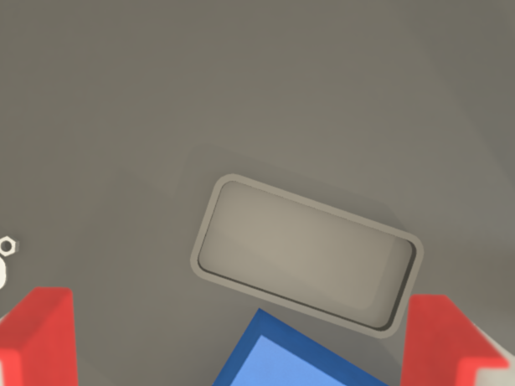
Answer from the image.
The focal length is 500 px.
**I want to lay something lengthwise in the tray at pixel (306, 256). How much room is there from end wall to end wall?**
0.146 m

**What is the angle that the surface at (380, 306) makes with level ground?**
0°

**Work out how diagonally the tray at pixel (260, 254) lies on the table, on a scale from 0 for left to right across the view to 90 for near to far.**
19°

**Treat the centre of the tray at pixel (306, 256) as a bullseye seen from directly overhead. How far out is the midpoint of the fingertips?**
0.045 m

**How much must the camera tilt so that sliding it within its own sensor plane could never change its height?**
1°

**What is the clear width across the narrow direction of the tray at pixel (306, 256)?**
0.068 m

